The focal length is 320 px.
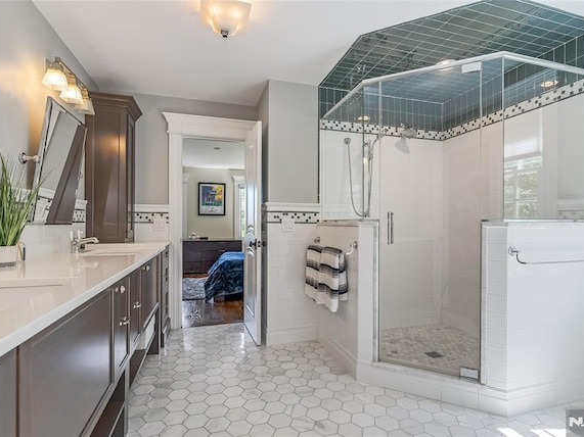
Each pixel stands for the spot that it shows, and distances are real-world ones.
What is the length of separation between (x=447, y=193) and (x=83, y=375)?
2777 mm

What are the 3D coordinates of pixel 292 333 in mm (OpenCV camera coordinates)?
(5, 1070, 2933)

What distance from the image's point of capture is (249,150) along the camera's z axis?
3264mm

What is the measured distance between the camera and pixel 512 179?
2.26m

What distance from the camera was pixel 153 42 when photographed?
7.74ft

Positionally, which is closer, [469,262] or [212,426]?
[212,426]

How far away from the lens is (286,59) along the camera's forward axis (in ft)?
8.48

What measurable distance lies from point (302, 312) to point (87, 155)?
236 centimetres

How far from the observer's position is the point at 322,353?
2659mm

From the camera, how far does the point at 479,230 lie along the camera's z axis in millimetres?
2102

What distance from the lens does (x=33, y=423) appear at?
76cm

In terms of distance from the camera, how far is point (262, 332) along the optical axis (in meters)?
2.99

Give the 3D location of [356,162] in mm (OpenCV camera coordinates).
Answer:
(589, -505, 2839)

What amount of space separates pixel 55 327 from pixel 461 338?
2.38m

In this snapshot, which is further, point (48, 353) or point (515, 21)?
point (515, 21)

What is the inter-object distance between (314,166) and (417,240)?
1183 mm

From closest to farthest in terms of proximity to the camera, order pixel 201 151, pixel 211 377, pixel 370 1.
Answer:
1. pixel 370 1
2. pixel 211 377
3. pixel 201 151

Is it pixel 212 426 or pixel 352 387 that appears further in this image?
pixel 352 387

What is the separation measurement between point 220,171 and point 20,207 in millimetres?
6088

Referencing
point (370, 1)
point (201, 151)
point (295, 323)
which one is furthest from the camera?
point (201, 151)

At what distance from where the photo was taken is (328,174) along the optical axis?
3031mm

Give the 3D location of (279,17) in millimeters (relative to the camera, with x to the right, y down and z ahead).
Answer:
(-76, -1306, 2056)

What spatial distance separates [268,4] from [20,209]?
178cm
